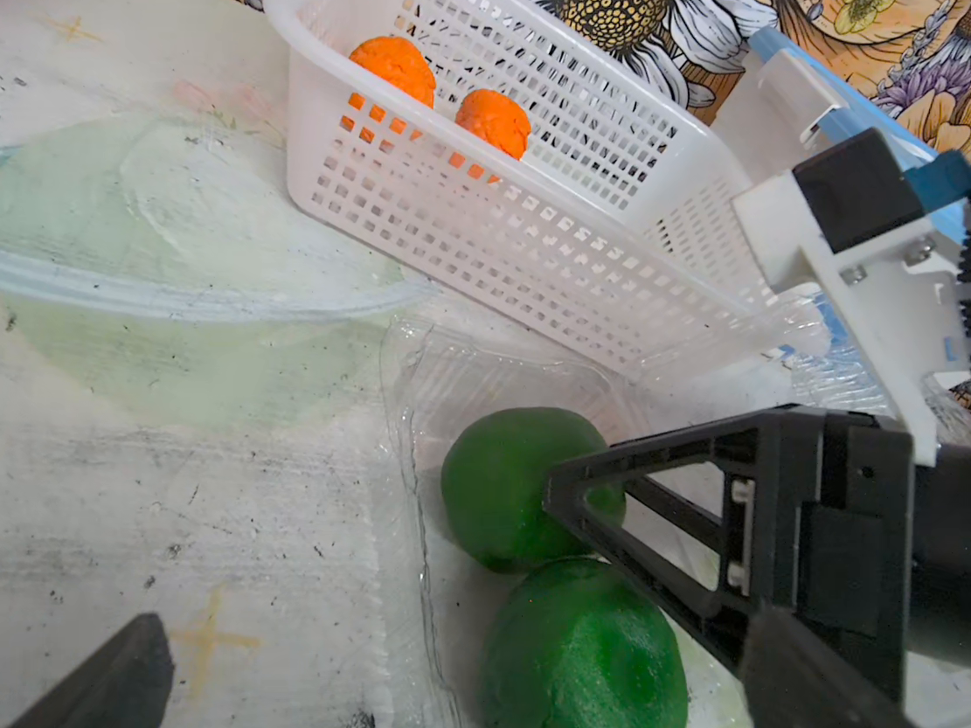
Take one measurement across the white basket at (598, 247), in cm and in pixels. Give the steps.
Physical span ≈ 30.0 cm
Opposite edges: (264, 4), (774, 344)
Span in the image = √((774 - 264)² + (344 - 4)²) = 613 px
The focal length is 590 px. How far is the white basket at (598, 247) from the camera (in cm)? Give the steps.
Distance = focal length · physical span / span in the image = 590 · 30.0 / 613 = 28.9 cm
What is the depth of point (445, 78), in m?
0.482
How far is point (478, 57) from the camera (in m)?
0.475
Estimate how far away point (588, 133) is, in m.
0.505
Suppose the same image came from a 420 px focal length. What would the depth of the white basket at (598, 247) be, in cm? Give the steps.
Distance = focal length · physical span / span in the image = 420 · 30.0 / 613 = 20.6 cm
